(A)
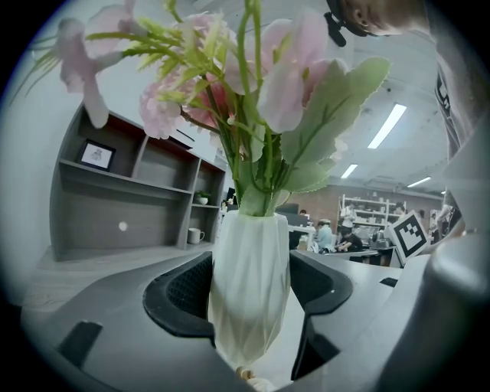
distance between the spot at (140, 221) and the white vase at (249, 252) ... 0.72 m
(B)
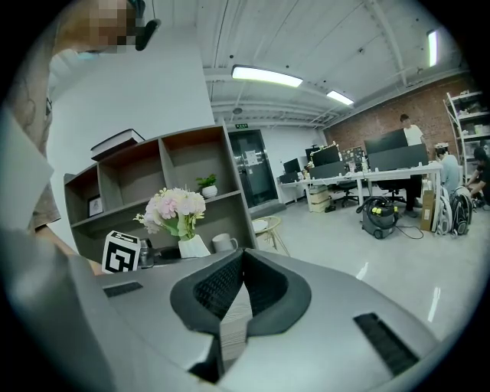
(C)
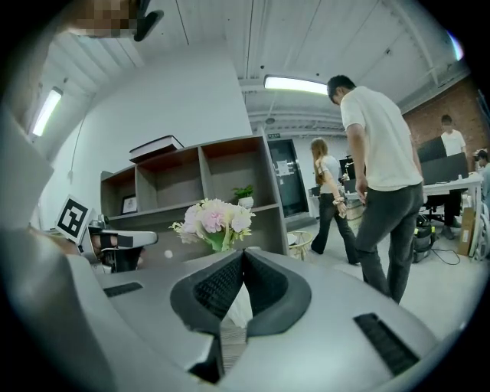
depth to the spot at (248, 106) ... 2.06 m
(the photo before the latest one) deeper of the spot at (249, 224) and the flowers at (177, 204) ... the spot at (249, 224)
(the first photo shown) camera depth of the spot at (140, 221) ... 0.49 m
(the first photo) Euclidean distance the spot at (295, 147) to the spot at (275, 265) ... 0.08 m
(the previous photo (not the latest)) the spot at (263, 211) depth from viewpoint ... 3.29 m
